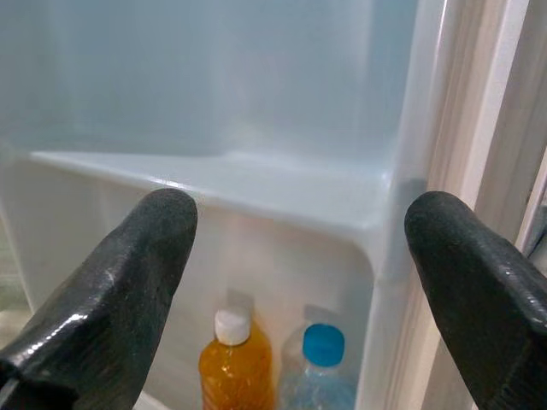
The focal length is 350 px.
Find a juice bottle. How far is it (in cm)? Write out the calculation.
Pixel: (234, 364)
Edges: (201, 353), (271, 353)
Apparent size = 271 − 201 = 70 px
Physical size ≈ 5.6 cm
Depth = focal length × physical size ÷ apparent size = 350 × 5.6 ÷ 70 = 28.0 cm
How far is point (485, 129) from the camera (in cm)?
13.2
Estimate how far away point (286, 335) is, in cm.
26.5
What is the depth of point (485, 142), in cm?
13.3
